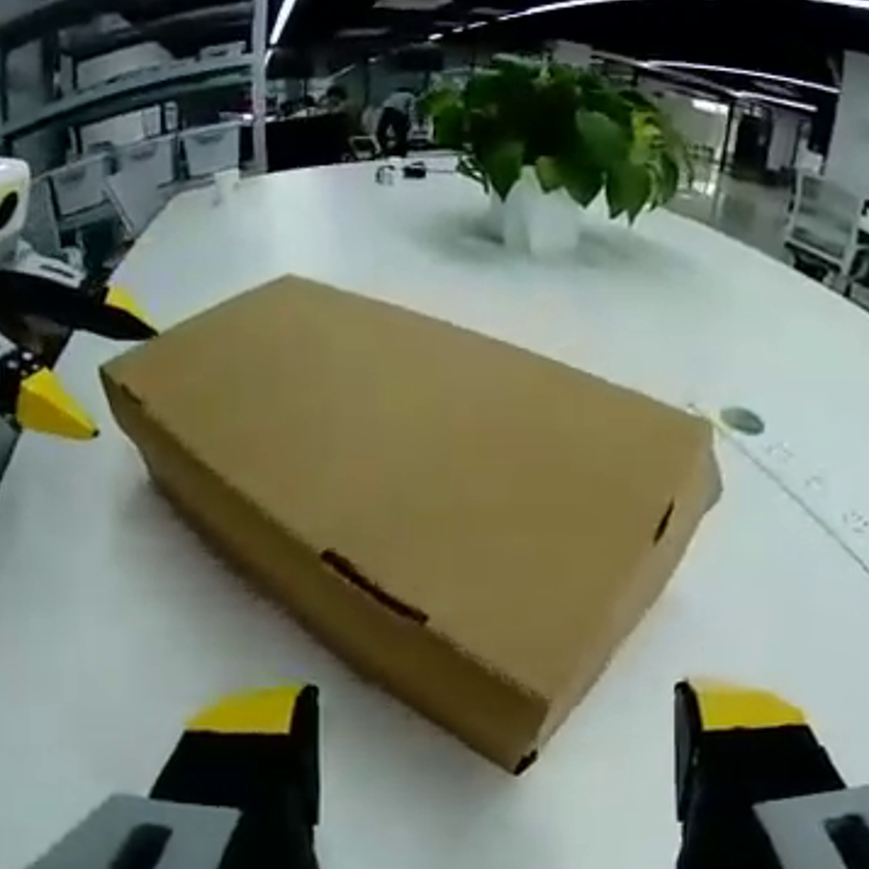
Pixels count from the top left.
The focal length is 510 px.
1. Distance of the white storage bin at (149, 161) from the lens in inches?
64 inches.
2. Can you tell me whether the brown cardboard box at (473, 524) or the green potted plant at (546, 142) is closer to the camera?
The brown cardboard box.
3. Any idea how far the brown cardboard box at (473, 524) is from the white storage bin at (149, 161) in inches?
100 inches.
